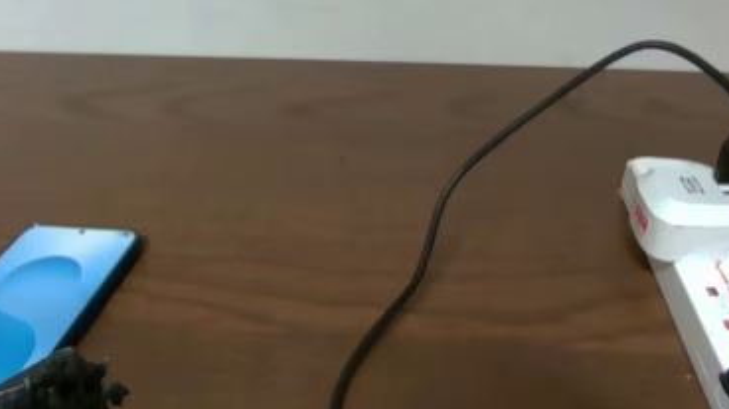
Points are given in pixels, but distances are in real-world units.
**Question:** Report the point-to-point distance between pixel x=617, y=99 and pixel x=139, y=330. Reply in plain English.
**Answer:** That's roughly 41.5 centimetres.

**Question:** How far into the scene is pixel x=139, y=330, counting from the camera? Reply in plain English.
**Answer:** I'd say 33.5 centimetres.

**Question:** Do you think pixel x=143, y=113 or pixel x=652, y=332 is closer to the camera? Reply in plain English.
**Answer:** Looks like pixel x=652, y=332.

